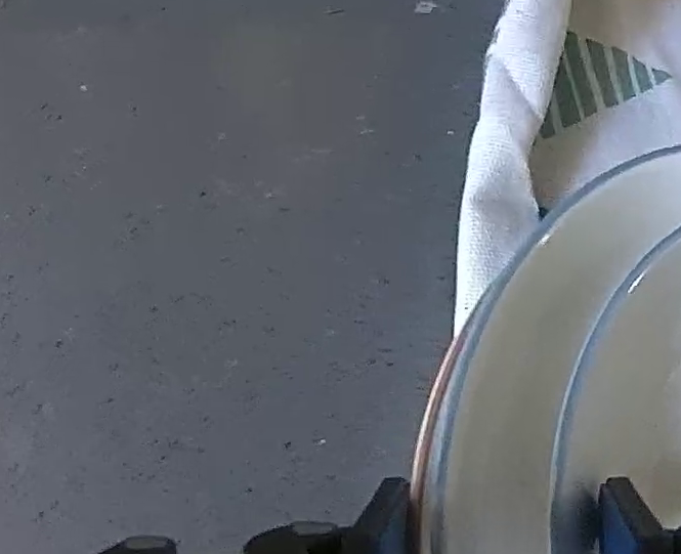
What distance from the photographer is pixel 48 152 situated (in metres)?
0.22

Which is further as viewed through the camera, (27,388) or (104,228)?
(104,228)

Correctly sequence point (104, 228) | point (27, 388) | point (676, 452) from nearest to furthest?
point (676, 452) → point (27, 388) → point (104, 228)

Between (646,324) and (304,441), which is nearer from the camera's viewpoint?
(646,324)

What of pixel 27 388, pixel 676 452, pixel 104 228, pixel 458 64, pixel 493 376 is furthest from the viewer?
pixel 458 64

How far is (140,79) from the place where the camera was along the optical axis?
0.23m

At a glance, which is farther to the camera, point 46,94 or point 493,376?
point 46,94

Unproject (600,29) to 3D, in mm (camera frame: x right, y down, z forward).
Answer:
(92, -93, 259)

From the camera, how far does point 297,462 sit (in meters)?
0.19

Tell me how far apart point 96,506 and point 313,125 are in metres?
0.13

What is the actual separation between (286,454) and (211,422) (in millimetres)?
21

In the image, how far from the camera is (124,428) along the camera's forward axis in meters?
0.19

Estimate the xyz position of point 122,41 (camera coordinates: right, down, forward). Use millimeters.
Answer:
(-74, -76, 234)

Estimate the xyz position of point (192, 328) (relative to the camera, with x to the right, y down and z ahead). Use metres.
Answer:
(-0.040, 0.013, 0.201)

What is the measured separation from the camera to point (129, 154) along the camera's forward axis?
219 mm

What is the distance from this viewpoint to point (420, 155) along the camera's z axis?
9.13 inches

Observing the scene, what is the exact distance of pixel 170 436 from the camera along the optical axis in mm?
189

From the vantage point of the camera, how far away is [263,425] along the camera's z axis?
19.4 centimetres

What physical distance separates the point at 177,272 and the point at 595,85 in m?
0.15

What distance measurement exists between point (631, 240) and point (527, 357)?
0.132ft

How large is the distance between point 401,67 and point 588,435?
0.469 feet

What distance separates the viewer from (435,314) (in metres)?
0.21

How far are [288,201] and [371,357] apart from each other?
5.2cm
